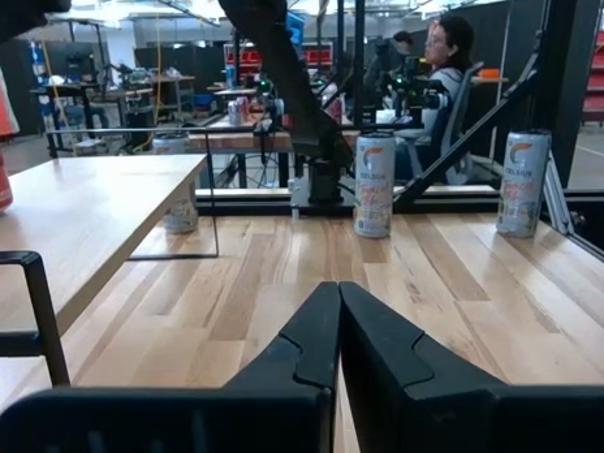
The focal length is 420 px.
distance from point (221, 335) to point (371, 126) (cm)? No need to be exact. 164 centimetres
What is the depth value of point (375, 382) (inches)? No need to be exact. 3 inches
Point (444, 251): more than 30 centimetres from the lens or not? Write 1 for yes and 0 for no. 1
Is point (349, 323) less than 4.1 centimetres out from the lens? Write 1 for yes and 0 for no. 0
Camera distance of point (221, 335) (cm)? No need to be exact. 42 centimetres
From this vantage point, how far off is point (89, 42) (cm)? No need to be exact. 397 centimetres
